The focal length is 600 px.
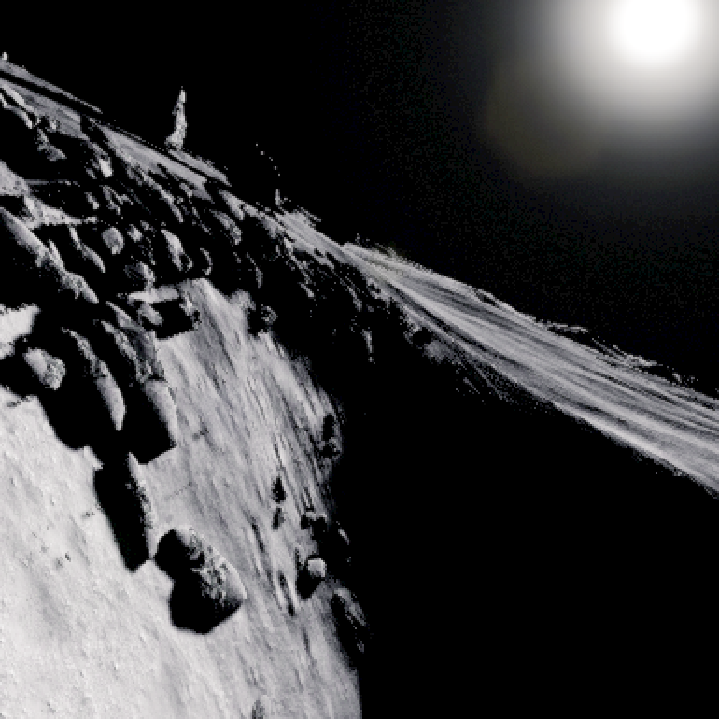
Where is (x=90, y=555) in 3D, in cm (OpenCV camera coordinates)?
(-420, 303, 918)

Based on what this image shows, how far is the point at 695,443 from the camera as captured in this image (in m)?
82.8

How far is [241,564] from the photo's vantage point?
13.6m

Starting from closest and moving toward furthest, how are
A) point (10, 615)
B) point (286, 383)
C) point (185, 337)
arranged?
point (10, 615)
point (185, 337)
point (286, 383)

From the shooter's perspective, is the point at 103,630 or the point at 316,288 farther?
the point at 316,288

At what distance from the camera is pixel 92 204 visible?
14.1 m

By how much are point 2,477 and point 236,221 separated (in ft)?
57.7

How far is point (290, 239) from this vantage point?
27787 millimetres

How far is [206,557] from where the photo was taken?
12.1 meters

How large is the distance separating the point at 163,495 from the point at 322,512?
772 centimetres

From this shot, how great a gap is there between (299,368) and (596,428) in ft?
110

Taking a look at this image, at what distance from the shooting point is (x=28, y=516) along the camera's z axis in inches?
325

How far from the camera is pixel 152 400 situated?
39.4 ft

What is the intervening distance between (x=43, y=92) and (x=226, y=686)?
161 ft

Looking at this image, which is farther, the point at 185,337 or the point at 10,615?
the point at 185,337

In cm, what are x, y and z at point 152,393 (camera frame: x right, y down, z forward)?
(-431, 68, 1211)

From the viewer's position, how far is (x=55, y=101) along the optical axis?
4231 centimetres

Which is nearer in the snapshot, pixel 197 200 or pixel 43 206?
pixel 43 206

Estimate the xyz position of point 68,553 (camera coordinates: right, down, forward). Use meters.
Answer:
(-4.29, 2.83, 8.62)

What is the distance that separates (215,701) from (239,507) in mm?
4431

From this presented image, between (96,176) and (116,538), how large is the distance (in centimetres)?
1018

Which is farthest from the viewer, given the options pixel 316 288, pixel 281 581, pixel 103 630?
pixel 316 288

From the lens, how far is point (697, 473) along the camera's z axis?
55.9 m
